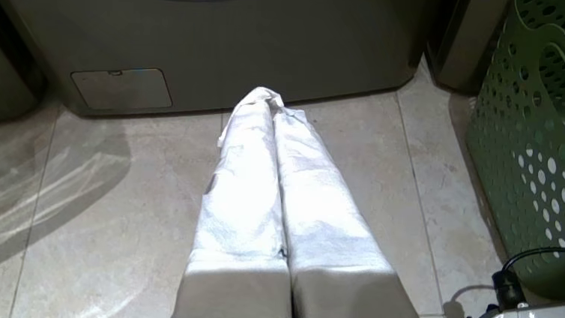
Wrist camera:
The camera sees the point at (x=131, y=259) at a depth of 793 millimetres.
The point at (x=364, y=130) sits 919 millimetres from the camera.
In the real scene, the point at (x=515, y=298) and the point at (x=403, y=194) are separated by 330 millimetres, point to point.
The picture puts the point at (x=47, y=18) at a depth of 693 millimetres.
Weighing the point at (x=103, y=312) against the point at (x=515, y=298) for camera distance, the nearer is the point at (x=515, y=298).
